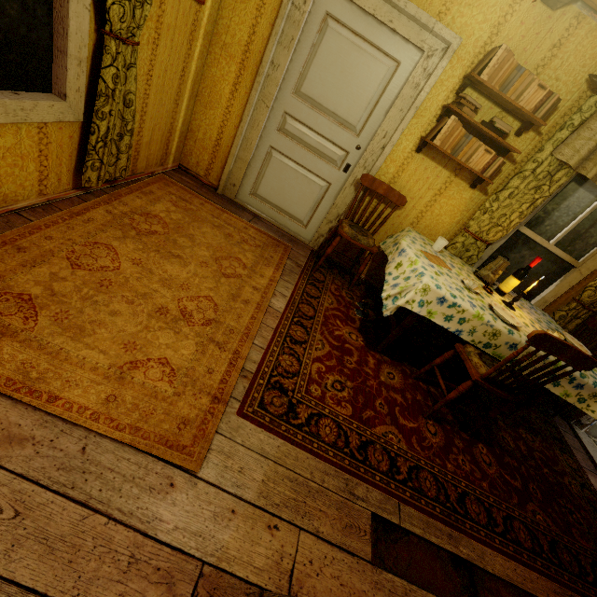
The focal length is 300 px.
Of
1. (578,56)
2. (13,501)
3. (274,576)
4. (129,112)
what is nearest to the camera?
(13,501)

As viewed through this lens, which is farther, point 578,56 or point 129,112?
point 578,56

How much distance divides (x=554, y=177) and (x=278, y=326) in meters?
2.91

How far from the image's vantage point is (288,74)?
9.80 feet

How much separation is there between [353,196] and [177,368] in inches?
105

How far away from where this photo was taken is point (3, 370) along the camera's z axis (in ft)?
4.32

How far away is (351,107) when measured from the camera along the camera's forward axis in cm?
302

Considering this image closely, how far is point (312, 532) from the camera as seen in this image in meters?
1.45

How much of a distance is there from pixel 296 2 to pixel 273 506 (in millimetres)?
3854

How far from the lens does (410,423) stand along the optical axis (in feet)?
7.62

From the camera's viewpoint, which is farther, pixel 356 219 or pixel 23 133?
pixel 356 219

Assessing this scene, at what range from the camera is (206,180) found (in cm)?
367

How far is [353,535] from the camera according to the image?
1.53 meters

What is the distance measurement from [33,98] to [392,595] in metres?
3.28

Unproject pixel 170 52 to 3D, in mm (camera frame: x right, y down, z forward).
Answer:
(-1085, -2080, 2525)

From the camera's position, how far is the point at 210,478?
1409 millimetres

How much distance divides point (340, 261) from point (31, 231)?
2.98 meters

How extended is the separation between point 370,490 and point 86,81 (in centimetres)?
315

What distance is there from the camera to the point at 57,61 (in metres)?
1.80

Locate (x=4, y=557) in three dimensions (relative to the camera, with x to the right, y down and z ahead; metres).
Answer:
(-0.96, 0.84, 0.97)

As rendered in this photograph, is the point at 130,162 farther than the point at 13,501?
Yes

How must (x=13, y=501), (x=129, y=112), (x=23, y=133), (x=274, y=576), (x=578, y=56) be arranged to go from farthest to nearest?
(x=578, y=56) → (x=129, y=112) → (x=23, y=133) → (x=274, y=576) → (x=13, y=501)

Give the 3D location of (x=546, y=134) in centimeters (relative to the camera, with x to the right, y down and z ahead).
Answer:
(230, -152, 278)
